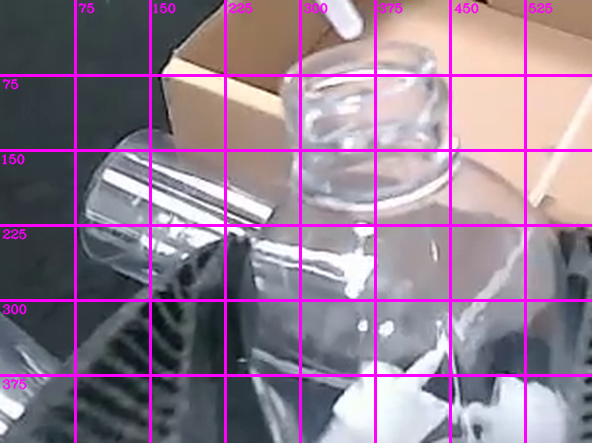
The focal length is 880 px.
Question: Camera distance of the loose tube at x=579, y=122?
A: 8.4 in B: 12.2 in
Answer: B: 12.2 in

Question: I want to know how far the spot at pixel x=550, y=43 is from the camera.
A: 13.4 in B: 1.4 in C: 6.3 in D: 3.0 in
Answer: A: 13.4 in

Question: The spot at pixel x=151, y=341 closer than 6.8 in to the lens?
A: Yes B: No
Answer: A: Yes

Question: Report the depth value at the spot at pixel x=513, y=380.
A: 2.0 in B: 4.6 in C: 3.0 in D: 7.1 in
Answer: B: 4.6 in

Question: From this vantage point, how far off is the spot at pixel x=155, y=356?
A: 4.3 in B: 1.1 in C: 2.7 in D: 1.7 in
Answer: A: 4.3 in

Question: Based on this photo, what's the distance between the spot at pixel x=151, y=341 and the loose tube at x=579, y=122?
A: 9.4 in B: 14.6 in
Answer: A: 9.4 in

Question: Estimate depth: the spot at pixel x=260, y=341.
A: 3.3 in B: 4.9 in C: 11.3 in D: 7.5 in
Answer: B: 4.9 in

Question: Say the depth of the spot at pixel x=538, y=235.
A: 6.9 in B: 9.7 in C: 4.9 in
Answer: C: 4.9 in

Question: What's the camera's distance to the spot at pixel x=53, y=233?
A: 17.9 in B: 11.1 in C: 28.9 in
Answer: B: 11.1 in

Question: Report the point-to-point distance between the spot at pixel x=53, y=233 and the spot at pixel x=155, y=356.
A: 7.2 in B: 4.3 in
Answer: A: 7.2 in

